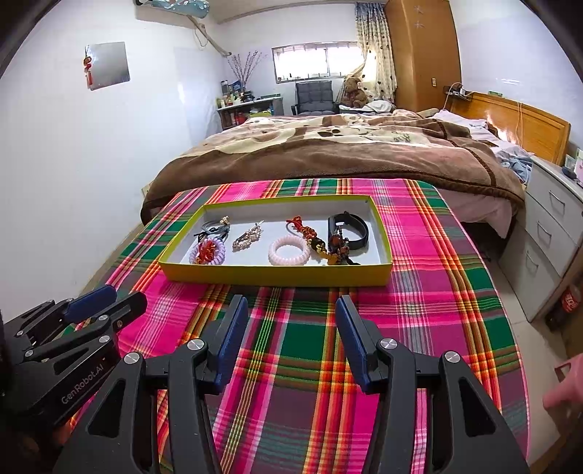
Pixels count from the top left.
For this photo, is the surface at (289,173) or the surface at (321,94) closer to the camera? surface at (289,173)
Compare the surface at (371,190) with the surface at (122,122): which one is closer to the camera? surface at (371,190)
How distant is the surface at (122,122) from the surface at (321,94)? I need it in mm. 2221
Is it the surface at (157,332) or the surface at (317,89) that's closer to the camera? surface at (157,332)
i need the depth for the surface at (337,256)
I need it in mm. 242
How far apart are the surface at (289,173) and the surface at (157,332) in real space, point to point? I need it in mm. 666
Please give distance of the surface at (337,256) from the surface at (317,89). I need it in mm. 2821
